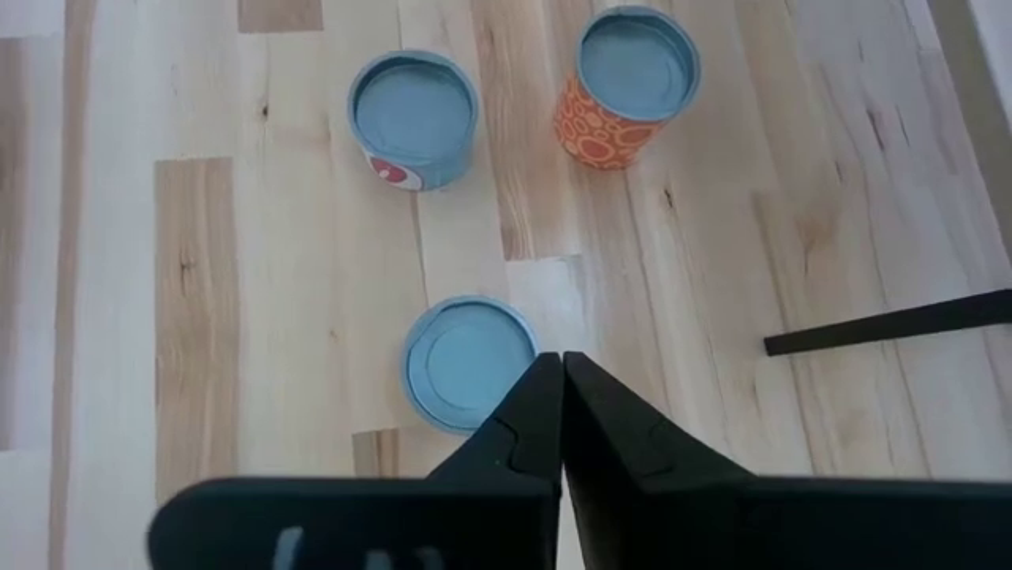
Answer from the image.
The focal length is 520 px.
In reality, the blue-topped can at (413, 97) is 2.5 inches wide.
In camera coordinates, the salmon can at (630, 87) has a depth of 10.1 inches.
